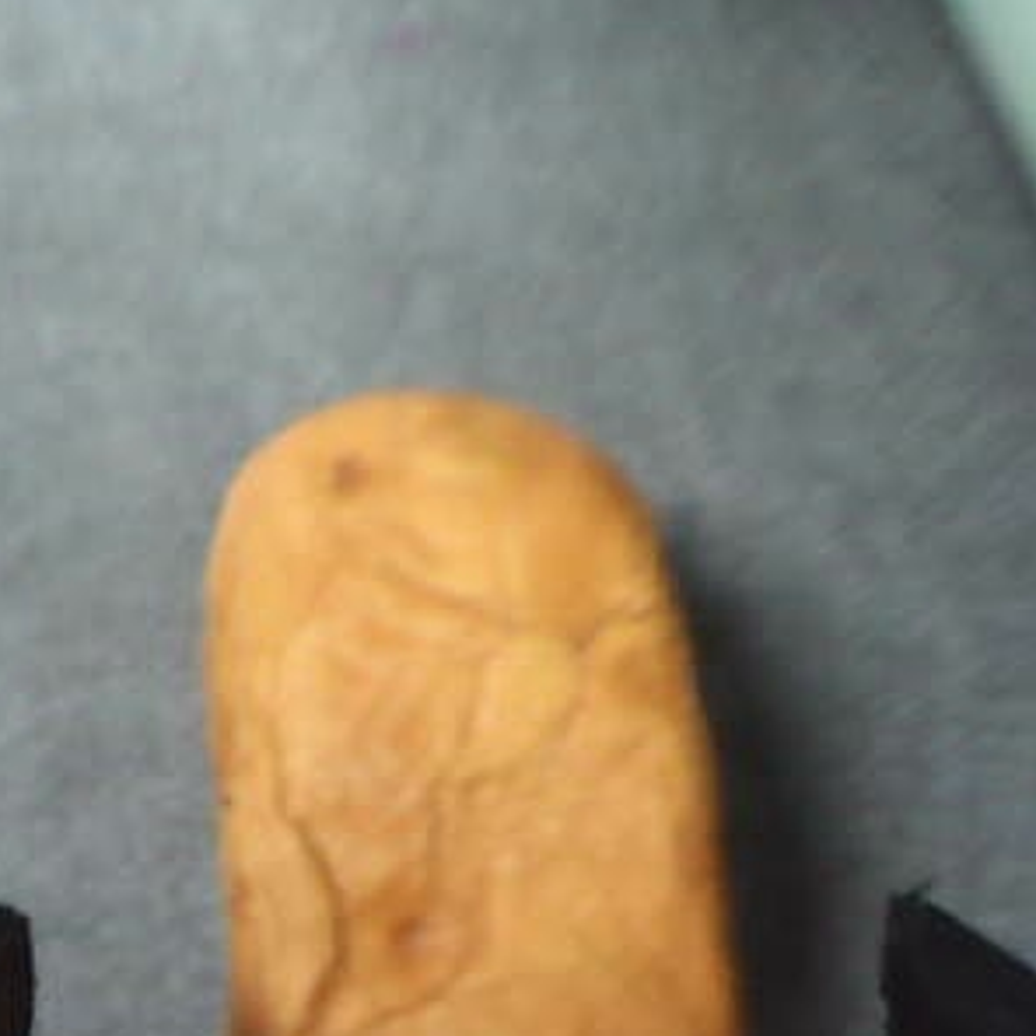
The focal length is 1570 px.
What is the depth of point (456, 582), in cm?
14.8
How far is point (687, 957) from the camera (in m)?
0.134
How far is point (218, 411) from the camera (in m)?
0.204
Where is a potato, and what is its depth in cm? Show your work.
Location: (484, 992)
Opposite edges: (226, 883), (718, 855)
Apparent span = √((718 − 226)² + (883 − 855)²) = 493 px
True span ≈ 4.4 cm
Depth = focal length × true span / apparent span = 1570 × 4.4 / 493 = 14.0 cm
